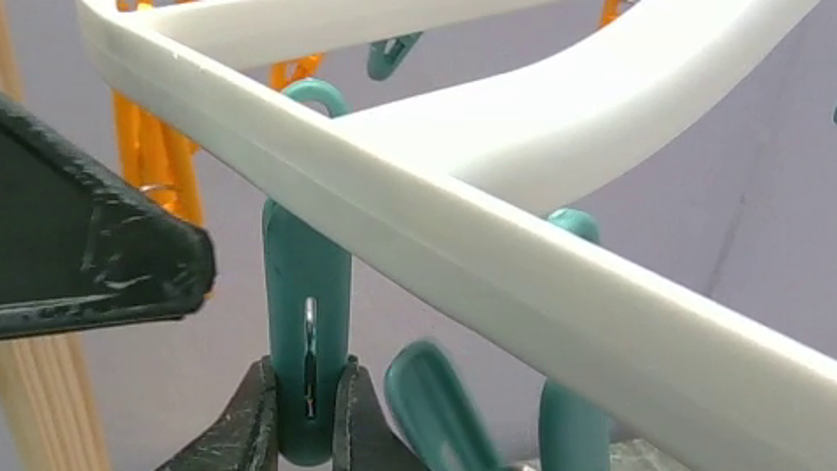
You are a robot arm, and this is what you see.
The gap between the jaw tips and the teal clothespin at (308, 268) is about 1.4 in.
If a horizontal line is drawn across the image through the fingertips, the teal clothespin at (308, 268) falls above it.
